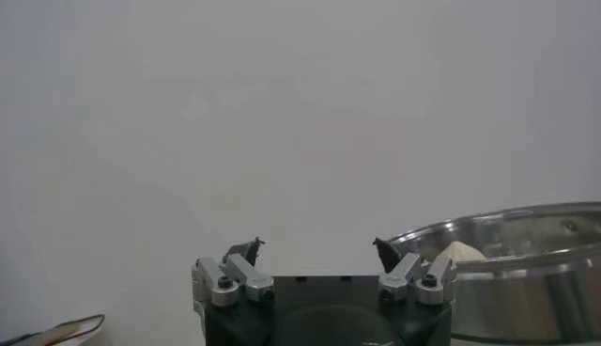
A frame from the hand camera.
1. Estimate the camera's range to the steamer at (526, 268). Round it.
Approximately 25 cm
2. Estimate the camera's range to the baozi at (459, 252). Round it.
Approximately 44 cm
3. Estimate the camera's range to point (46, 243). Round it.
Approximately 65 cm
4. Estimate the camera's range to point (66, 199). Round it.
Approximately 66 cm
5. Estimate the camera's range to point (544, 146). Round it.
Approximately 71 cm
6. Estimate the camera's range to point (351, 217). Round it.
Approximately 69 cm
